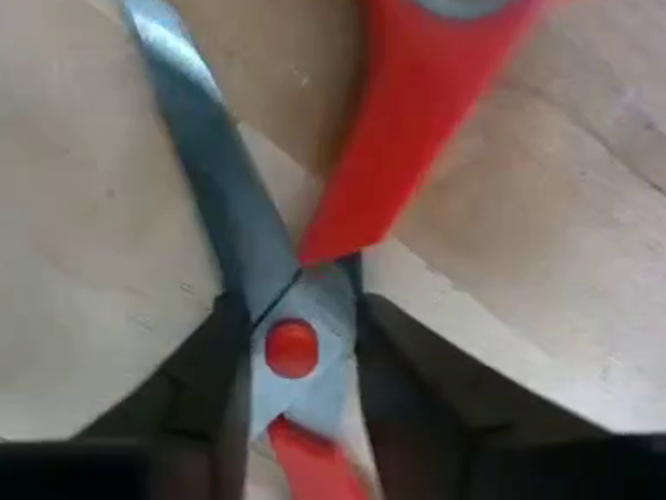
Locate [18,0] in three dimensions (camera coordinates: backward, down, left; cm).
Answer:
(-7.2, -3.4, 4.3)

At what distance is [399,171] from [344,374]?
0.127 ft

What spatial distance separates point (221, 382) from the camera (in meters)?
0.070

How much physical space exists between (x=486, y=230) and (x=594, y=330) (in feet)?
0.102

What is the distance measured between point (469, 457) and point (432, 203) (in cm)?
4.4

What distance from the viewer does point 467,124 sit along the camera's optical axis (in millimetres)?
90

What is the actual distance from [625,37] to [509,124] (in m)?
0.020

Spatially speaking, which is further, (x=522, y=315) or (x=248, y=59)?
(x=522, y=315)

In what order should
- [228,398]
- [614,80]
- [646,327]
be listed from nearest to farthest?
[228,398], [614,80], [646,327]

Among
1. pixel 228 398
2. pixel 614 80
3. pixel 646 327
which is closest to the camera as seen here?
pixel 228 398

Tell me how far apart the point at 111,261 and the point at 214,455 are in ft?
0.137

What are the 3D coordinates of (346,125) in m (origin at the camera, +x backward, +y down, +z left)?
(-0.086, -0.019, -0.002)

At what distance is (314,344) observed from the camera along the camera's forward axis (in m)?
0.095

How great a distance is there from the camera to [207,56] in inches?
3.14

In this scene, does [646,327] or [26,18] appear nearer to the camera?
[26,18]

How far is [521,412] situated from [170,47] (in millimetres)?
65

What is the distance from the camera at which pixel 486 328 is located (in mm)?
107

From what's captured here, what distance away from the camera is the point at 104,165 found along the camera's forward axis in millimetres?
83

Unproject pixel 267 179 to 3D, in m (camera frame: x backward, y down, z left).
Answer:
(-0.086, -0.011, 0.010)

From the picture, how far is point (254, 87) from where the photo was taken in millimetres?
82

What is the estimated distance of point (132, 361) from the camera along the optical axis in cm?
9.8

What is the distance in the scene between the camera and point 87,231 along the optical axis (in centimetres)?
8.7
